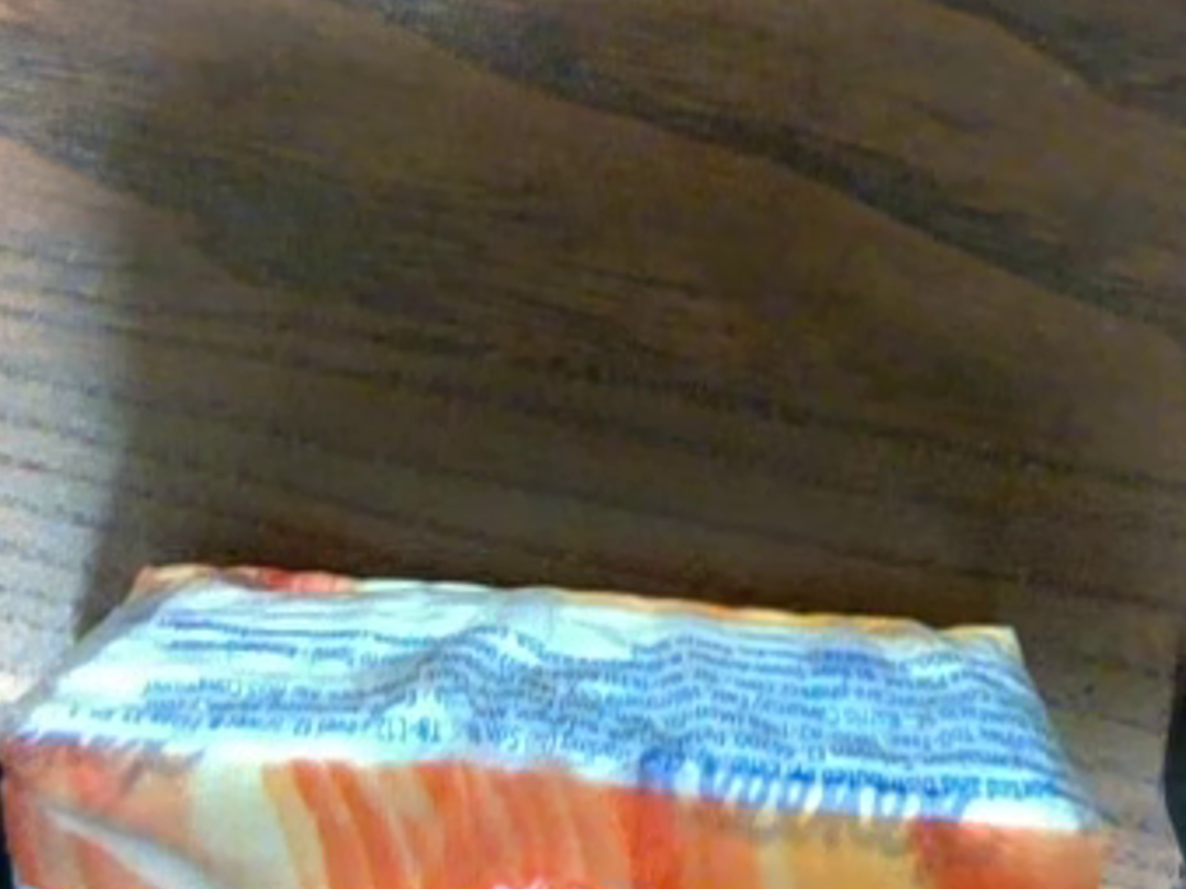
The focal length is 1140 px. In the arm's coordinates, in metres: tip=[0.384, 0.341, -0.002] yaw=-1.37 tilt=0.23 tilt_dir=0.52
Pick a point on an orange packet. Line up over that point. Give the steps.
Orange packet: pixel (530, 687)
Going straight down, the gripper lands at: (589, 800)
Offset right in the image ≈ -0.003 m
Offset up in the image ≈ 0.017 m
Image right, in the arm's axes = (cos(yaw), sin(yaw)) = (cos(-1.37), sin(-1.37)) = (0.199, -0.980)
Image up, in the arm's axes = (-sin(yaw), cos(yaw)) = (0.980, 0.199)
Move = offset right × image right + offset up × image up = -0.003 × (0.199, -0.980) + 0.017 × (0.980, 0.199) = (0.016, 0.006) m
Target = tip + move = (0.384, 0.341) + (0.016, 0.006) = (0.400, 0.347) m
Length of the move = √(0.016² + 0.006²) = 0.017 m
Lined up before the move (within 0.02 m)? 0.017 < 0.02, so yes
